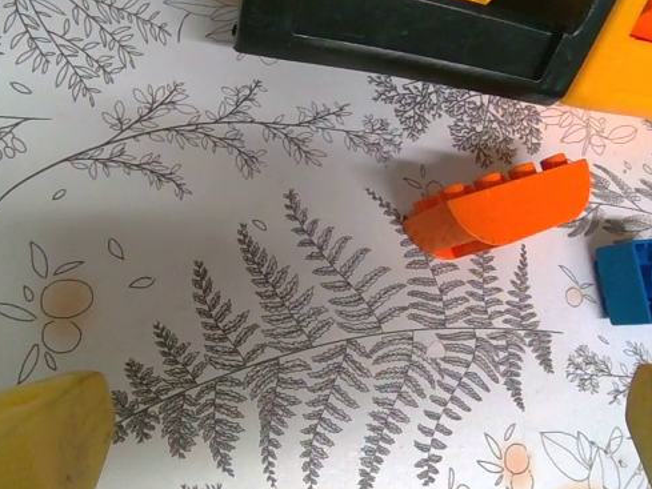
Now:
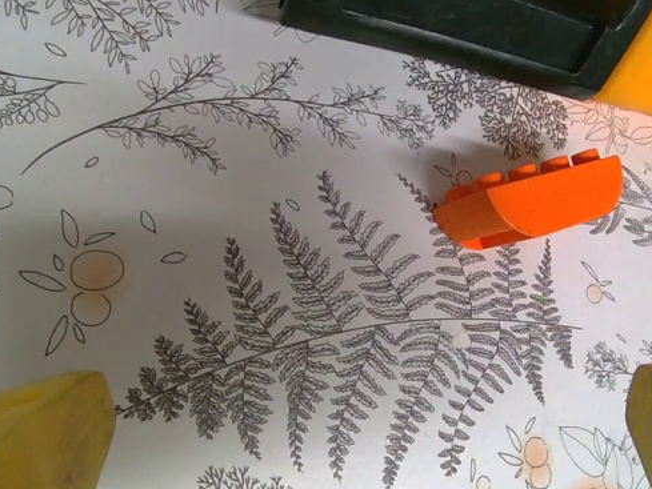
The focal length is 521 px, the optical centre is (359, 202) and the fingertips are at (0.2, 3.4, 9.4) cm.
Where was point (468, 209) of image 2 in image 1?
[437, 220]
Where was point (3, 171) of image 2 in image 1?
out of view
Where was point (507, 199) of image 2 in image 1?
[469, 209]
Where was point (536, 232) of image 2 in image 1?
[500, 241]
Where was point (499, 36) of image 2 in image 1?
[456, 49]
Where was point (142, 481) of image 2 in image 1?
out of view
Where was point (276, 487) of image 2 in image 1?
out of view
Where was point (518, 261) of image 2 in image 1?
[492, 268]
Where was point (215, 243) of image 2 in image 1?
[183, 266]
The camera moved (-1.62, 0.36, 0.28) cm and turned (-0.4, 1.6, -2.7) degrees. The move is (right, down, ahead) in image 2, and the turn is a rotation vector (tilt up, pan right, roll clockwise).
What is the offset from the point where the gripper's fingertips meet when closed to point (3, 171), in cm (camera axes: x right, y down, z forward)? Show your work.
Same point in image 1: out of view, so can't triangulate
Depth by eye ~ 13.3 cm
Right of the camera = (x - centre x) * depth / focal length = (3 - 359) * 13.3 / 521 = -9.1 cm
Down from the camera = (y - centre y) * depth / focal length = (171 - 202) * 13.3 / 521 = -0.8 cm
Offset = (right, down, depth) - fingertips = (-9.1, -0.8, 13.3) - (0.2, 3.4, 9.4) = (-9.3, -4.2, 3.9) cm
Between the fingers? no
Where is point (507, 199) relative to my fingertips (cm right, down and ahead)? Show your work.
Same point in image 1: (469, 209)
Lens distortion: small
Without the rotation = (469, 209) rotated by (0.4, -1.6, 2.7) degrees = (454, 210)
Disparity in x = 454 - 507 = -53 px
Pixels from centre = 454 - 359 = 95 px
Depth = (focal length * move right - pixels from centre * move ahead) / disparity = (521 * (-1.62) - 95 * 0.28) / (-53) = (-844.02 - 26.6) / (-53) = -870.62 / (-53) = 16.4 cm
Right of the camera = (x - centre x) * depth / focal length = (507 - 359) * 16.4 / 521 = 4.7 cm
Down from the camera = (y - centre y) * depth / focal length = (199 - 202) * 16.4 / 521 = -0.1 cm
Offset = (right, down, depth) - fingertips = (4.7, -0.1, 16.4) - (0.2, 3.4, 9.4) = (4.5, -3.5, 7.0) cm
Between the fingers? no
